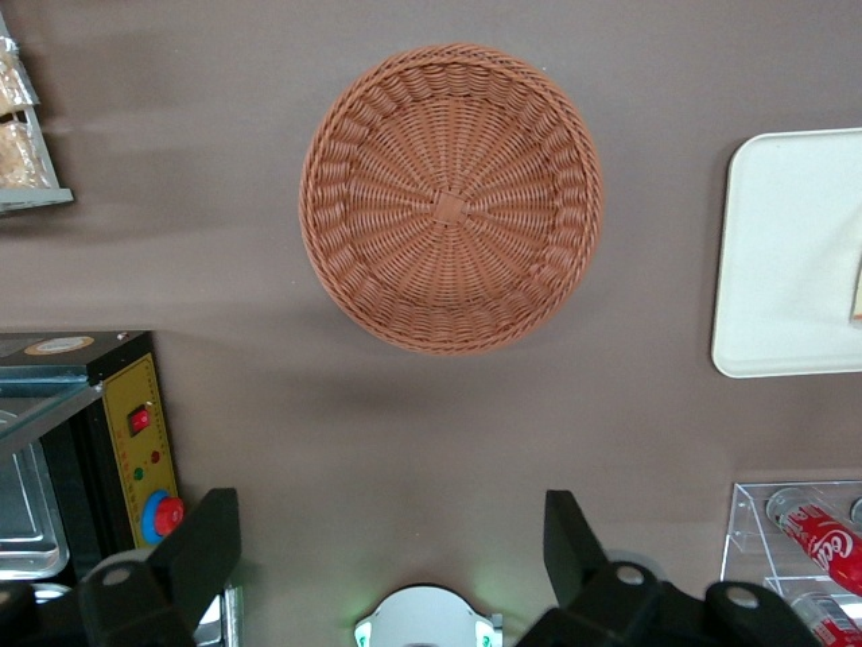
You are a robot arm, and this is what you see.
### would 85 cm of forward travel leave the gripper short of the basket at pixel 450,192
No.

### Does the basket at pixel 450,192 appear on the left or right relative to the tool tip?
Right.

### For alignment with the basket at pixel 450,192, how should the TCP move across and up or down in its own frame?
3.1 cm to the right, 13.1 cm up.

